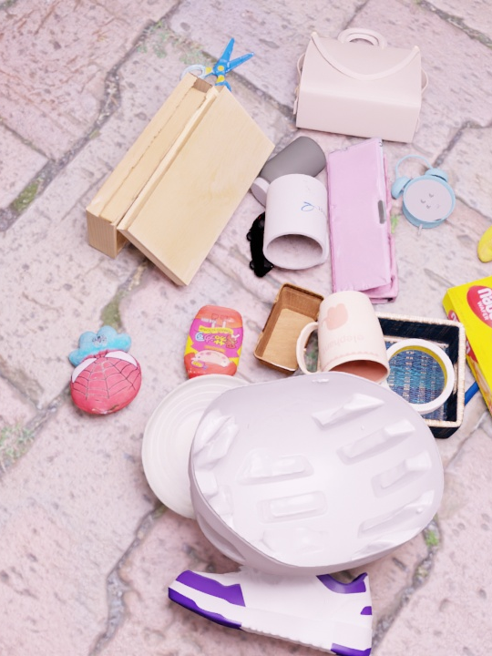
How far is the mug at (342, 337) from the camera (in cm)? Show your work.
Opposite edges: (296, 348), (386, 348)
Real span ≈ 11.0 cm
Apparent span = 386 - 296 = 90 px
Focal length ≈ 840 px
Depth = focal length · real span / apparent span = 840 · 11.0 / 90 = 102.7 cm
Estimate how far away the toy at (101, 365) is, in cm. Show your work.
Opposite edges: (105, 326), (105, 415)
Real span ≈ 11.5 cm
Apparent span = 415 - 326 = 89 px
Depth = focal length · real span / apparent span = 840 · 11.5 / 89 = 108.5 cm
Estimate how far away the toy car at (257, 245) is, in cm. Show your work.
Opposite edges: (254, 219), (264, 276)
Real span ≈ 8.1 cm
Apparent span = √((264 - 254)² + (276 - 219)²) = 58 px
Depth = focal length · real span / apparent span = 840 · 8.1 / 58 = 117.3 cm
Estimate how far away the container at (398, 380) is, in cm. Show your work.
Opposite edges: (307, 366), (466, 366)
Real span ≈ 20.6 cm
Apparent span = 466 - 307 = 159 px
Depth = focal length · real span / apparent span = 840 · 20.6 / 159 = 108.8 cm
